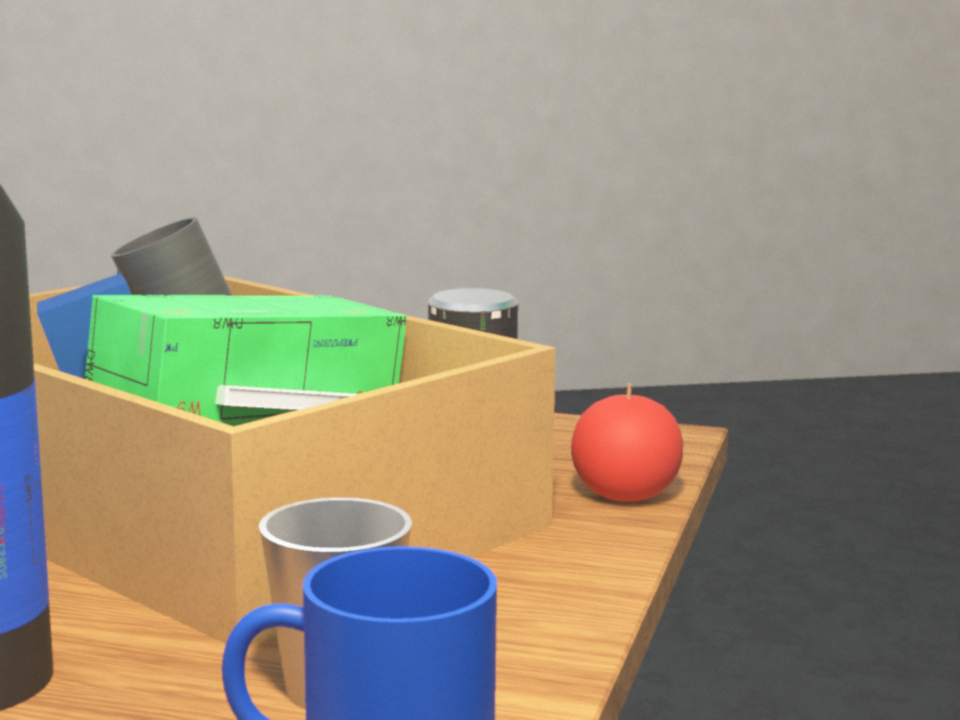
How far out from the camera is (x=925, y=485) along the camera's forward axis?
119.28 inches

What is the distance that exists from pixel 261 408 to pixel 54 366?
257 millimetres

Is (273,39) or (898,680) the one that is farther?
(273,39)

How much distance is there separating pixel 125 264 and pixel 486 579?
491 millimetres

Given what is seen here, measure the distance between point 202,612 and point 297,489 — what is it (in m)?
0.085

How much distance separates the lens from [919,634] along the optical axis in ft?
7.672

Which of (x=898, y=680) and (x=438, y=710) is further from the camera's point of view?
(x=898, y=680)

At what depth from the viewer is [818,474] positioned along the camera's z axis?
3.091 m

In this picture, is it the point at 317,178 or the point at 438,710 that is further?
the point at 317,178

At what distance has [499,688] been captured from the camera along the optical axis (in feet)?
2.503

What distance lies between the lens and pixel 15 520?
2.372ft

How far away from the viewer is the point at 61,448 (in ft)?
2.918

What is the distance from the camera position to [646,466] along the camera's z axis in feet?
3.287

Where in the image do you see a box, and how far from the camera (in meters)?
[240,348], 0.918 meters

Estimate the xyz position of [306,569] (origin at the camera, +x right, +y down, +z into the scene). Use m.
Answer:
(-0.081, 0.098, 0.708)

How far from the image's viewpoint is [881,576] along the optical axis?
256.5 cm

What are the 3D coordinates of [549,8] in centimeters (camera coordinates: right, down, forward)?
(16.0, -80.7, 347.0)

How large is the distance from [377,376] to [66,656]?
299 millimetres
